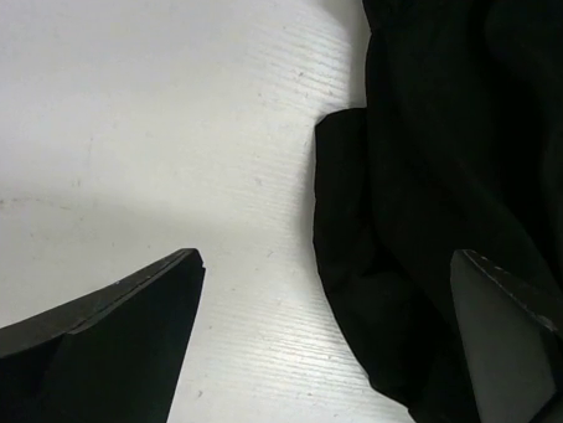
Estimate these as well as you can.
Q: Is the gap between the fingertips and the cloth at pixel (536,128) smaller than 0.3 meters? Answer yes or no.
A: Yes.
